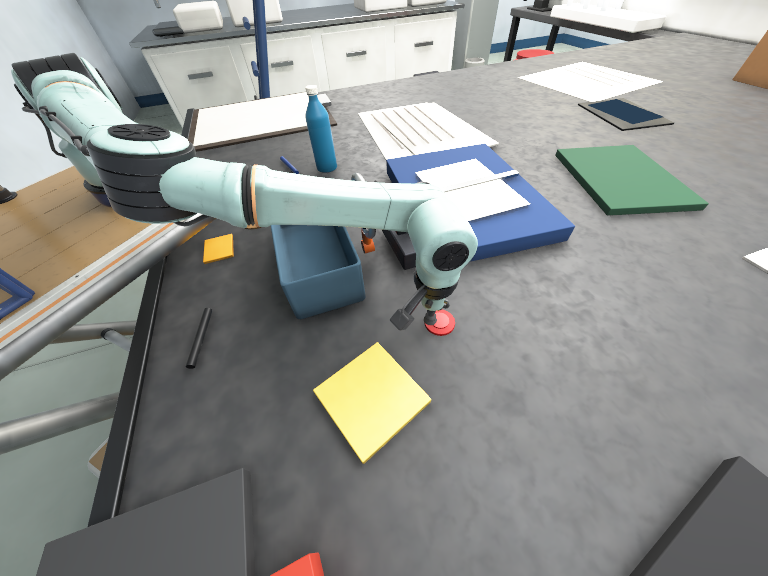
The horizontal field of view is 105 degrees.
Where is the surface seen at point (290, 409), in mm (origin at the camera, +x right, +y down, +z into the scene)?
(-155, 201, 490)

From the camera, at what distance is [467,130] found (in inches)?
44.39

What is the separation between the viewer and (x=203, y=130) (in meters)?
1.25

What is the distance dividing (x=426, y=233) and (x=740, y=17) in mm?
2923

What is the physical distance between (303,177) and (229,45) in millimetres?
3819

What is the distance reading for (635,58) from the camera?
167.9 centimetres

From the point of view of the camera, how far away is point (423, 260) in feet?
1.27

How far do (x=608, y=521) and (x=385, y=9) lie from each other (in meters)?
4.50

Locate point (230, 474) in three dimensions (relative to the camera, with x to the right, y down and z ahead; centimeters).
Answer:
(-21.2, 25.7, 40.9)

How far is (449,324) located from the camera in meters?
0.58

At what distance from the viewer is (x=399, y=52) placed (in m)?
3.56

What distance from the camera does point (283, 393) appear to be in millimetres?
508

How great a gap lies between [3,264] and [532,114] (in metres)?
1.63

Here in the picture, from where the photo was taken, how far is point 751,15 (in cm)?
171.9

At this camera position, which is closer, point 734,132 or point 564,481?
point 564,481

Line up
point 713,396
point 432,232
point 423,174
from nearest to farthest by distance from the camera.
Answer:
point 432,232
point 713,396
point 423,174

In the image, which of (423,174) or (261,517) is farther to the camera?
(423,174)

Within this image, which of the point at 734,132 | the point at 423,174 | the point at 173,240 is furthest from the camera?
the point at 734,132

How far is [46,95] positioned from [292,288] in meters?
0.46

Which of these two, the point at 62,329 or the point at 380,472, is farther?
the point at 62,329

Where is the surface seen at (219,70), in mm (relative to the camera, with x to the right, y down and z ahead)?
(-1740, -2300, 3135)

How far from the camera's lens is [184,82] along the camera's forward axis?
310.9cm

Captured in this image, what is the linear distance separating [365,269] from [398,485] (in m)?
0.43
